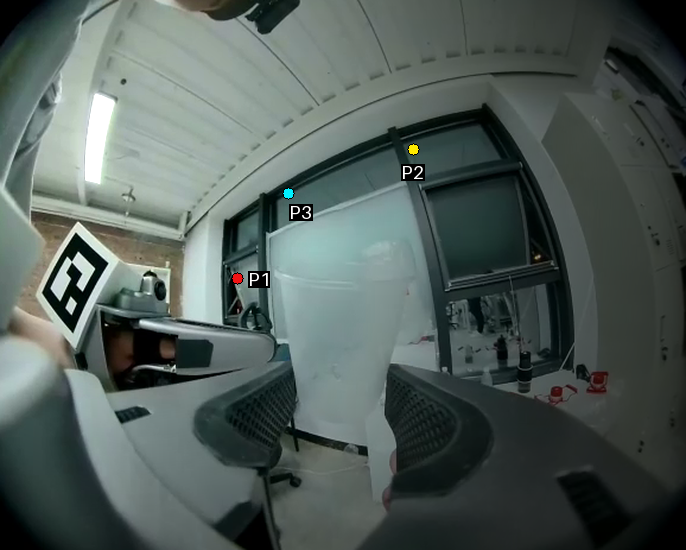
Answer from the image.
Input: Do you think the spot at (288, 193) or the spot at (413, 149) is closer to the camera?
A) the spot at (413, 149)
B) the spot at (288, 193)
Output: A
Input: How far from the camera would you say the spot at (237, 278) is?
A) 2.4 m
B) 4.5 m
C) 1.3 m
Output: A
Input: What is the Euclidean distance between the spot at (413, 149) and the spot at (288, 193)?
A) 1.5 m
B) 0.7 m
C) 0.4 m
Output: A
